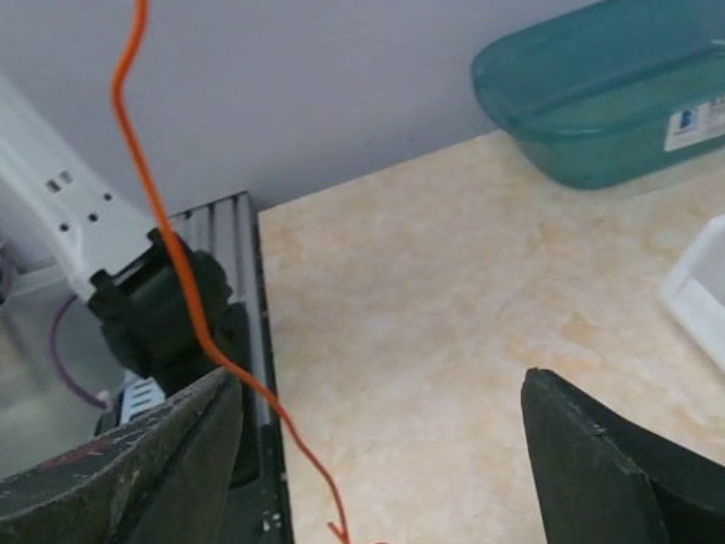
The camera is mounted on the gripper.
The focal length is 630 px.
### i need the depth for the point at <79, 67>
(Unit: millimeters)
661 mm

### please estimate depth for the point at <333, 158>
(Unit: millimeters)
772 mm

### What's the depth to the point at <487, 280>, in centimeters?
55 cm

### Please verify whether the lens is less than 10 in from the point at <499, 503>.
no

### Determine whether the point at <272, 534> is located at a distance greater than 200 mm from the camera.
yes

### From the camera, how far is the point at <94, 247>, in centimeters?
42 cm

